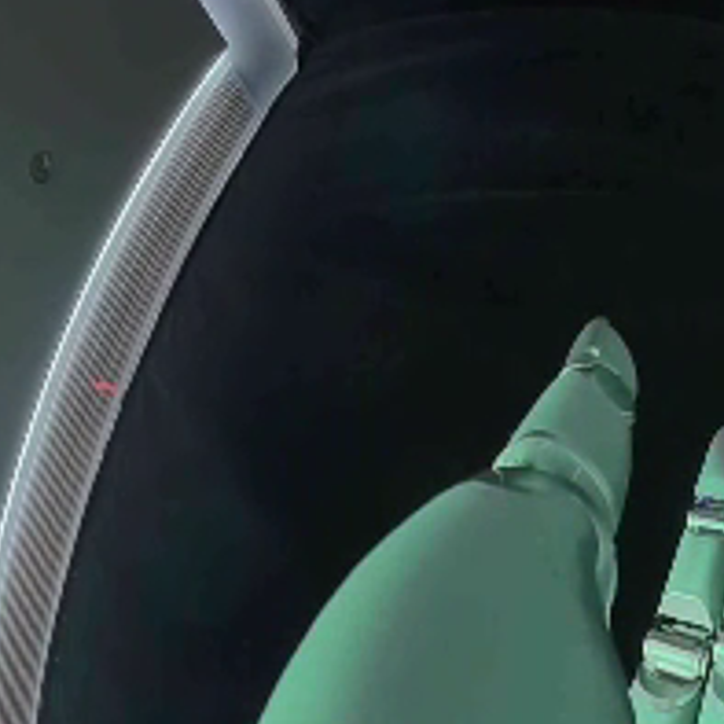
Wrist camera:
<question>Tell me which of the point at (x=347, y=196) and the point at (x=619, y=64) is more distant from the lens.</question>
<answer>point at (x=347, y=196)</answer>
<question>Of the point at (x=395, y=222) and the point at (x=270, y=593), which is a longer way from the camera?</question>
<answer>point at (x=395, y=222)</answer>
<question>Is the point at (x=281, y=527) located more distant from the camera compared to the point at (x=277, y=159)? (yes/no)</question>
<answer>no</answer>
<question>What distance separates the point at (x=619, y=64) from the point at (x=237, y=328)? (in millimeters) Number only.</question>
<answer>788</answer>
